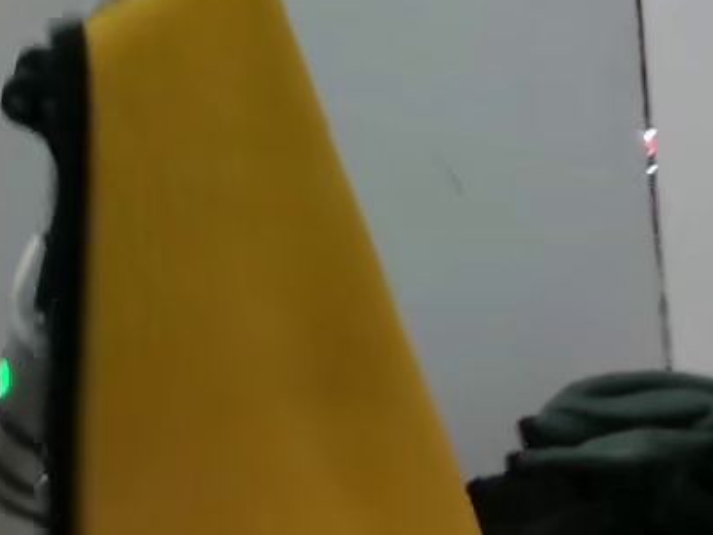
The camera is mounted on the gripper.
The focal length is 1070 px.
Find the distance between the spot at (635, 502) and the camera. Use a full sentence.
Looking through the camera, the spot at (635, 502) is about 58.3 cm away.
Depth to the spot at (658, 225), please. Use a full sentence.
Relative to the camera, the spot at (658, 225) sits at a depth of 89.1 cm.
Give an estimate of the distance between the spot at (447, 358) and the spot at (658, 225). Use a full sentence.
The estimated distance from the spot at (658, 225) to the spot at (447, 358) is 20.6 cm.
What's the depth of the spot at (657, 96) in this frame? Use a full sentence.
The spot at (657, 96) sits 88.7 cm from the camera.
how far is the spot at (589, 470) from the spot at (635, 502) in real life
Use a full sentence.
The segment joining the spot at (635, 502) and the spot at (589, 470) has a length of 4.9 cm.
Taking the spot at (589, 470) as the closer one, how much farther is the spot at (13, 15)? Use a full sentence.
From the camera, the spot at (13, 15) is more distant than the spot at (589, 470) by 18.9 cm.
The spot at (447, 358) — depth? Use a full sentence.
The picture puts the spot at (447, 358) at a depth of 85.8 cm.
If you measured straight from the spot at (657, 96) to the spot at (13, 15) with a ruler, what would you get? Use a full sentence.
distance from the spot at (657, 96) to the spot at (13, 15) is roughly 51.8 cm
